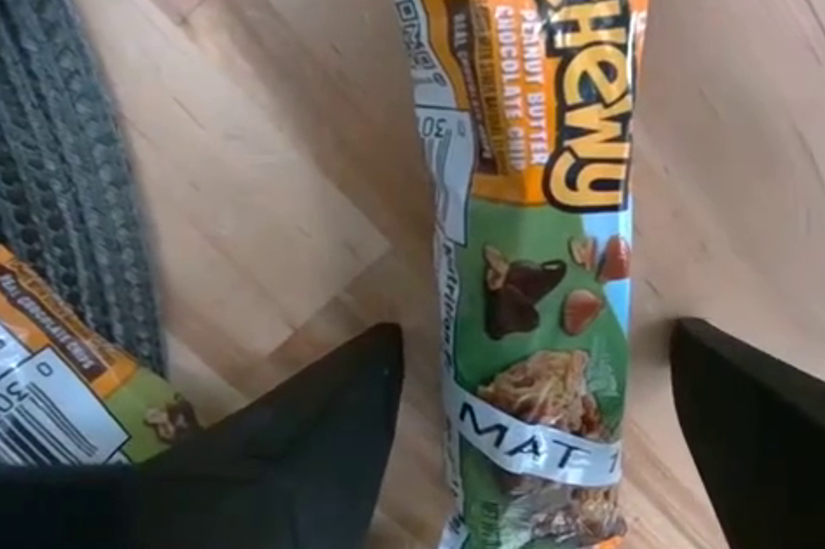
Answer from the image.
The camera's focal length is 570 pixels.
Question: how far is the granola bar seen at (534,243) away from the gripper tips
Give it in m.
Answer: About 0.044 m

